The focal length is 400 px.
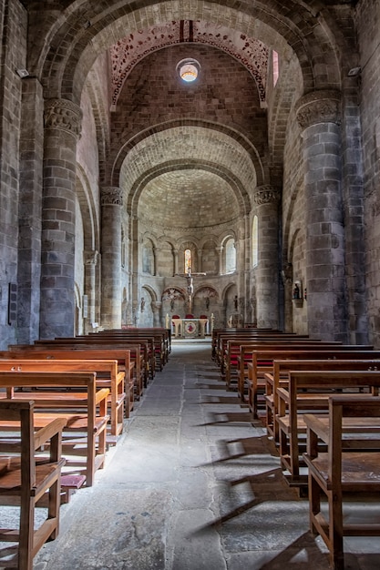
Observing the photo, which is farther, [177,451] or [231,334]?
[231,334]

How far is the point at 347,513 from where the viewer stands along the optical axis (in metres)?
2.76

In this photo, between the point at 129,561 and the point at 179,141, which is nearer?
the point at 129,561

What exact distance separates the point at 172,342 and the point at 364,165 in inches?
517

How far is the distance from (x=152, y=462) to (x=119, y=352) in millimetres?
1758

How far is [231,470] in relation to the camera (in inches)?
142

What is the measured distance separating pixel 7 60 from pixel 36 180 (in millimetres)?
2700

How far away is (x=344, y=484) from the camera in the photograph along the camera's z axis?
2205 mm

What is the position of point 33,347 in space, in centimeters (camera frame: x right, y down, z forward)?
(-265, 105, 669)

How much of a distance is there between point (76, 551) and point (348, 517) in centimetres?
179

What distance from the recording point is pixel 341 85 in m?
9.80

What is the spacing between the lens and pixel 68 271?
393 inches

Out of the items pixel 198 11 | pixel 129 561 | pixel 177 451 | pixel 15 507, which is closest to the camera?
pixel 129 561

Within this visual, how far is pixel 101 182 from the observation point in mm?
17344

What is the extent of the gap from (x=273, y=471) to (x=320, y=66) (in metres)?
9.99

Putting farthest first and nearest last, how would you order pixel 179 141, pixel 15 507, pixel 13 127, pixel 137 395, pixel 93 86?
pixel 179 141 > pixel 93 86 > pixel 13 127 > pixel 137 395 > pixel 15 507

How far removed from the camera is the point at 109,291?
17.2 metres

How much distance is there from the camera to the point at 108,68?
1731cm

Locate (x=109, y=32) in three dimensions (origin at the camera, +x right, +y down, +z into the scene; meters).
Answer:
(-2.25, -7.08, 11.10)

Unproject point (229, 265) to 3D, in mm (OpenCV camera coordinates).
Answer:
(2636, -1318, 26656)

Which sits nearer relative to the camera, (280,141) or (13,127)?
(13,127)

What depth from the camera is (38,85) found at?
32.1 ft

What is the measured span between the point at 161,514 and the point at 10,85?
971cm
